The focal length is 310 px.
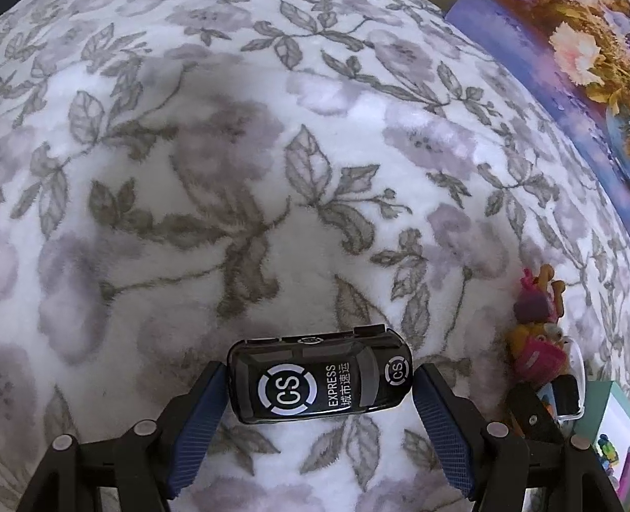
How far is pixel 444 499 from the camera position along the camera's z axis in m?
0.131

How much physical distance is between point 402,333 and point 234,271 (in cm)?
9.0

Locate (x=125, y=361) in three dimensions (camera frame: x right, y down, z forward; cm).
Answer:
(-8.5, 4.5, 11.5)

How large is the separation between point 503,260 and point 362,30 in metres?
0.225

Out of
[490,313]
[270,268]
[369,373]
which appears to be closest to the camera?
[369,373]

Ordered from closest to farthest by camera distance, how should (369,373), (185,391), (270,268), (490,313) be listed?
(369,373) → (185,391) → (270,268) → (490,313)

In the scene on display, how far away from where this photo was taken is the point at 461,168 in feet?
0.652

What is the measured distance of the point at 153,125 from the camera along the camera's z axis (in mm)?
149

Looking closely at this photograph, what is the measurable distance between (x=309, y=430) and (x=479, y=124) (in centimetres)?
26.0

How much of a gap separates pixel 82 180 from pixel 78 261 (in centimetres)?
4.6

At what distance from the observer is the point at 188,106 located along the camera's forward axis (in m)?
0.157

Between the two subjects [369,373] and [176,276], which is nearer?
[369,373]

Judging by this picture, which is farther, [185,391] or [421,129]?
[421,129]

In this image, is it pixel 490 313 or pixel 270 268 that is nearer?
pixel 270 268

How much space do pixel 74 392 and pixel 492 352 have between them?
0.763 feet

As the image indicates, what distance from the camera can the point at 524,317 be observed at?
168 mm

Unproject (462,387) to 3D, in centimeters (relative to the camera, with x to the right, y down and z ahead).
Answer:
(8.5, 7.4, 15.3)

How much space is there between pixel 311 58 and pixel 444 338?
208mm

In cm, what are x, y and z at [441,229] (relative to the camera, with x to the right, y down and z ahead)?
(7.7, -1.7, 17.8)

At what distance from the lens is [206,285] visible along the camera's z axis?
0.134 m

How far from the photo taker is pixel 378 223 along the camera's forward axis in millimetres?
166

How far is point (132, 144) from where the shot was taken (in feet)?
0.469

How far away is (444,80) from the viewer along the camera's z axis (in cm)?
23.0
